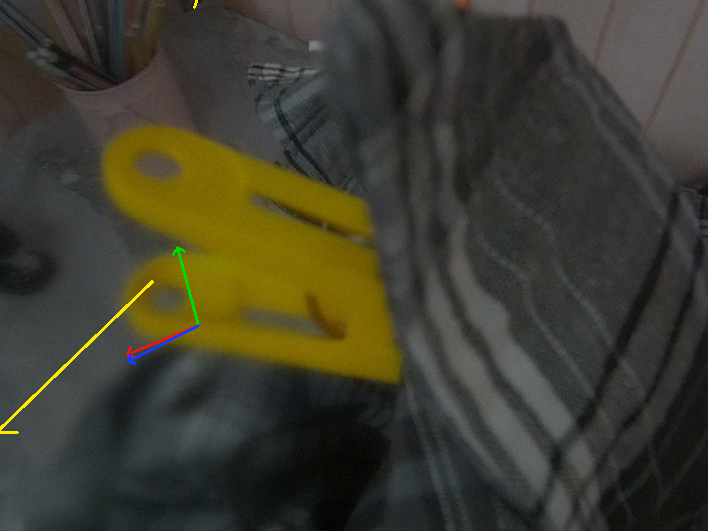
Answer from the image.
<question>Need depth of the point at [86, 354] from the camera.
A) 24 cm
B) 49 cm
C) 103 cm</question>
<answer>B</answer>
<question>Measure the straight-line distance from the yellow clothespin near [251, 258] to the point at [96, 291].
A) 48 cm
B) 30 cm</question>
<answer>A</answer>
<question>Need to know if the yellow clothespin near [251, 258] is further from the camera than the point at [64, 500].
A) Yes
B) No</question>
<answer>B</answer>
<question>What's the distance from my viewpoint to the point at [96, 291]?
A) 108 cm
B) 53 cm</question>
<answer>B</answer>
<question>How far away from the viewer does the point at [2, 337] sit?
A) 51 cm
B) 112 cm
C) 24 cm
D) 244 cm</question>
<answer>A</answer>
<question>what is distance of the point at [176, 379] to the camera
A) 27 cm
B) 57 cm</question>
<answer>A</answer>
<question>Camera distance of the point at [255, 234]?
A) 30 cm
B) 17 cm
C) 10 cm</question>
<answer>C</answer>
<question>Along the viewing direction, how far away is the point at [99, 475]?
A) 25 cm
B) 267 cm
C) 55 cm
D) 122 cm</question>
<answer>A</answer>
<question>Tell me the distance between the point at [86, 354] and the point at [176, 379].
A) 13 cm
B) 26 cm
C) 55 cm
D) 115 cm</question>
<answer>B</answer>
